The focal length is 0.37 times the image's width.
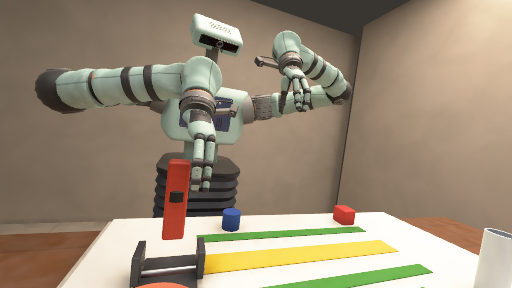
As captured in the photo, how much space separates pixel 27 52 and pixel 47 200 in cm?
129.7

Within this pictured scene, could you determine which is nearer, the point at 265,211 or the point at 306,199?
the point at 265,211

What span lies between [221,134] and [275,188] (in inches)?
75.26

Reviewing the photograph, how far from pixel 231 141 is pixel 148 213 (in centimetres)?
182.2

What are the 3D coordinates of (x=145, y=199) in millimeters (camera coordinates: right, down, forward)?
(-1153, 579, 2104)

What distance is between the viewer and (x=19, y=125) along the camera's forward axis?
1731mm

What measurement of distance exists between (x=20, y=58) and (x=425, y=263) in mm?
2852

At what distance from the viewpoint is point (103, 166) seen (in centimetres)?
195.6

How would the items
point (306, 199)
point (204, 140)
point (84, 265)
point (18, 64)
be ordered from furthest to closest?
point (306, 199) → point (18, 64) → point (84, 265) → point (204, 140)

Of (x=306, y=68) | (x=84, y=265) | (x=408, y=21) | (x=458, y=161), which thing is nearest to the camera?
(x=84, y=265)

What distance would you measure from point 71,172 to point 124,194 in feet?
1.600

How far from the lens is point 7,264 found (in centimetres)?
36.2

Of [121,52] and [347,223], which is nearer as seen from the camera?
[347,223]

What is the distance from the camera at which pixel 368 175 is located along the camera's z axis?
2210mm

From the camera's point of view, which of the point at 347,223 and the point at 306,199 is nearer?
the point at 347,223

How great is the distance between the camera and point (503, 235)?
0.389 metres

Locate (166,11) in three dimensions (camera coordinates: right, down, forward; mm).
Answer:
(-886, -1311, 1995)

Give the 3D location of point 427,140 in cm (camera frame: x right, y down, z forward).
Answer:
(144.7, -3.0, 170.0)

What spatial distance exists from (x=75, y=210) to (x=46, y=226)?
0.724 ft

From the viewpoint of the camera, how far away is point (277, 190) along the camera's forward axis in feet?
8.491

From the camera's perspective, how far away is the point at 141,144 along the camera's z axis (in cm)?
204.2

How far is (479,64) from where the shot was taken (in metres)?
1.435

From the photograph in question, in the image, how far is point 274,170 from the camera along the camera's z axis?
254.6cm
